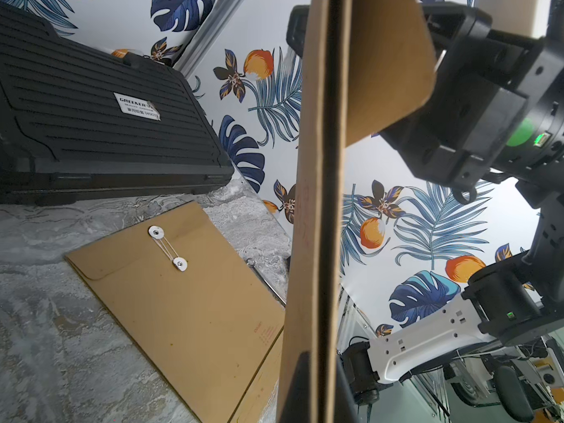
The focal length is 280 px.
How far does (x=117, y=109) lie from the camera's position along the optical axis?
1.585ft

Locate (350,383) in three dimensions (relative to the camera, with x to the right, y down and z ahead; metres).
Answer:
(0.126, 0.293, 0.490)

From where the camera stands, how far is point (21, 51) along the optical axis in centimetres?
41.7

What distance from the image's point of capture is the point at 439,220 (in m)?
0.66

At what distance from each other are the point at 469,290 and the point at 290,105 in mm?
585

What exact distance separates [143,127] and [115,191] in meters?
0.11

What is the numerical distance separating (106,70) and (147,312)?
382mm

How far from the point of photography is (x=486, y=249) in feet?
2.06

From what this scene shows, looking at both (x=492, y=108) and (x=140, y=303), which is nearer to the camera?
(x=492, y=108)

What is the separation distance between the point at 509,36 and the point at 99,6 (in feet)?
2.28

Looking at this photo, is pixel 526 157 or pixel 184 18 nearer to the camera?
pixel 526 157

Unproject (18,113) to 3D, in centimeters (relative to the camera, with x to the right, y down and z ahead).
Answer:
(-30.0, -10.5, 36.9)

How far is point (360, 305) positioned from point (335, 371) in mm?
837

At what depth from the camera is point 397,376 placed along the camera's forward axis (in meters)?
0.45

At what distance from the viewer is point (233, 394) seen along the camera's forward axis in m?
0.44

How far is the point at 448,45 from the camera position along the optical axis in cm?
11.6

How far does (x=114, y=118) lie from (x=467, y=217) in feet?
2.44

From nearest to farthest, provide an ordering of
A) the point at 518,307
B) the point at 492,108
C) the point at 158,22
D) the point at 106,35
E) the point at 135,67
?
the point at 492,108
the point at 518,307
the point at 135,67
the point at 106,35
the point at 158,22

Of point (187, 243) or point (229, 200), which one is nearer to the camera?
point (187, 243)

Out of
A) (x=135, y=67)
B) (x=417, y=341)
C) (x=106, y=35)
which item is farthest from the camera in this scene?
(x=106, y=35)

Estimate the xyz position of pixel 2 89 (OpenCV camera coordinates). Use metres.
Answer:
(-0.320, -0.132, 0.374)

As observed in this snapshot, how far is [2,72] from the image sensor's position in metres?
0.38

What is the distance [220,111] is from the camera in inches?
33.32
